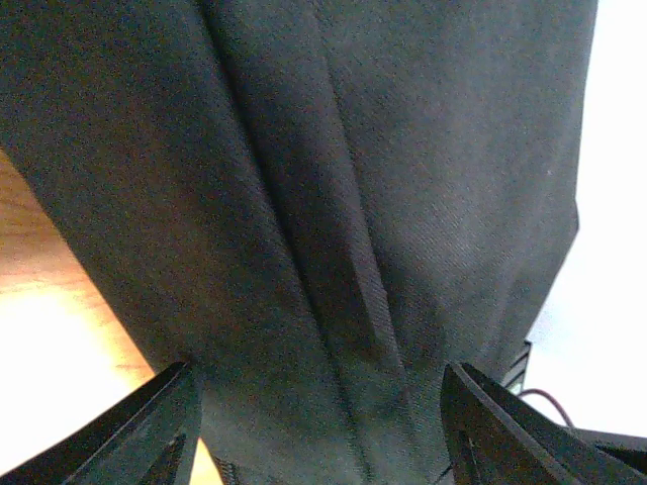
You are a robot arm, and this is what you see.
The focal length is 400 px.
1. Camera-to-point (219, 86) range (inches)? Round it.
3 inches
2. Tell me which of point (258, 197) and point (611, 255) sits nearer to the lens.
point (258, 197)
3. what's the real distance point (340, 191) to point (219, 86)
Give it in inches. Round it.
1 inch
4. Let me know the depth of point (159, 247). Give it in inches. Round it.
3 inches
5. What is the depth value of point (340, 191) (inches)? Round it.
3 inches
6. Where along the depth axis is point (248, 269), counting from the camera (inches)? Round it.
3 inches
7. From the camera, how far is point (188, 114) (inches)? Round it.
3 inches
